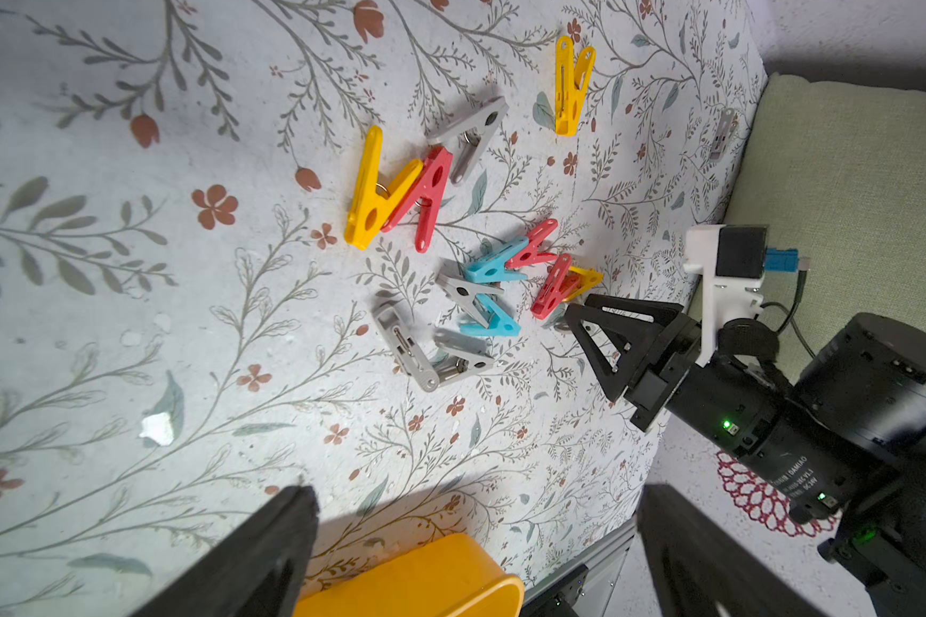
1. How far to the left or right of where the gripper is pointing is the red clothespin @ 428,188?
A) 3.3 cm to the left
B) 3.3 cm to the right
A) 3.3 cm to the left
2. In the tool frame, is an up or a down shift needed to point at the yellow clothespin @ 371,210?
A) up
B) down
A) up
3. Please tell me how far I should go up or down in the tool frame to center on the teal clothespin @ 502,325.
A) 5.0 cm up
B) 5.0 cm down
B) 5.0 cm down
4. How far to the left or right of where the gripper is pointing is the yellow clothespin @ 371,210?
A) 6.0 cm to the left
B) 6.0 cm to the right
A) 6.0 cm to the left
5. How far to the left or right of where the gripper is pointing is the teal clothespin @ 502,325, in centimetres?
1.2 cm to the right
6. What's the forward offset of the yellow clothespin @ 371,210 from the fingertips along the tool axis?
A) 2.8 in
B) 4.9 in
B) 4.9 in
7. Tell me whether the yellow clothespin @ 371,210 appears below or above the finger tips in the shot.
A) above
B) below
A) above
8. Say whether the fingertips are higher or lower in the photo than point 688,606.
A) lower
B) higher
B) higher
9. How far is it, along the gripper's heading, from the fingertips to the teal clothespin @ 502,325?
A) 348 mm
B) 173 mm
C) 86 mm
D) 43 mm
B) 173 mm
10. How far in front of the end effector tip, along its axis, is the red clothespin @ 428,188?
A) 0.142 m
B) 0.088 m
A) 0.142 m
